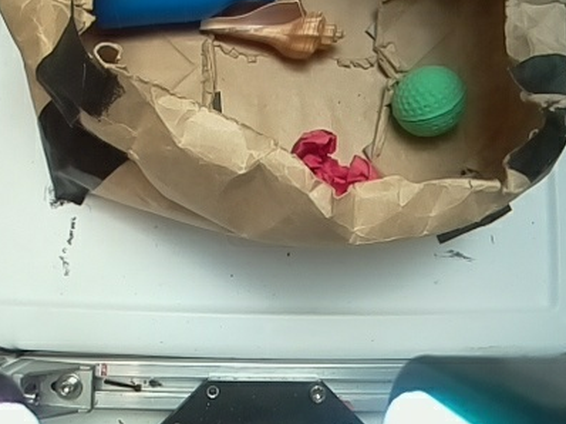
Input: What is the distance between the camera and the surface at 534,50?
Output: Estimated at 20.8 centimeters.
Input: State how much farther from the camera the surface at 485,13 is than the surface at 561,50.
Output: Estimated 6.6 centimeters.
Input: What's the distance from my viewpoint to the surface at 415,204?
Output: Roughly 19.6 centimeters from the viewpoint.
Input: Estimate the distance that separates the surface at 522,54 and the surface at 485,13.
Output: Straight line: 7.8 centimeters.
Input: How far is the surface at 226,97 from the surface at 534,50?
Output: About 15.8 centimeters, straight-line.
